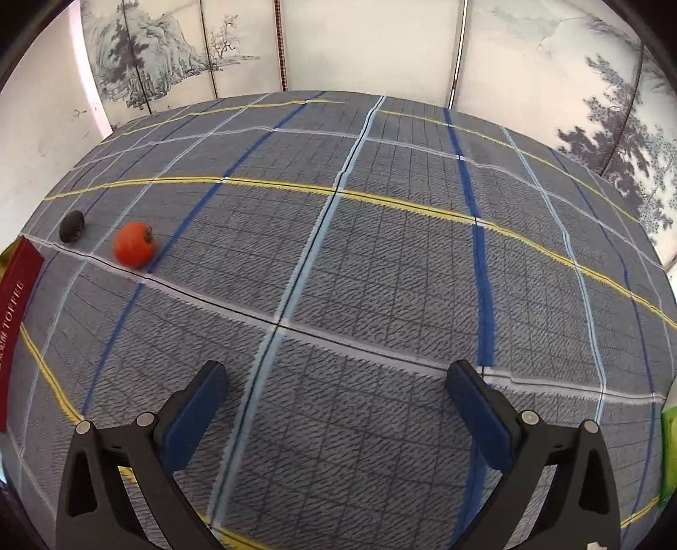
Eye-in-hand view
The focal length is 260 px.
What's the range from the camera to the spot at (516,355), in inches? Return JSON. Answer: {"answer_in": 4.4}
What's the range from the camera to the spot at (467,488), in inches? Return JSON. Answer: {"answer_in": 3.0}
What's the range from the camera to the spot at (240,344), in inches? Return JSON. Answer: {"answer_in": 4.7}
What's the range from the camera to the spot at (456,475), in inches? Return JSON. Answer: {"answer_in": 3.2}
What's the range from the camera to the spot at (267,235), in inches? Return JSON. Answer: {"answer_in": 6.3}
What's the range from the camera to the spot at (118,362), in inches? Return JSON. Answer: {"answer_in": 4.3}
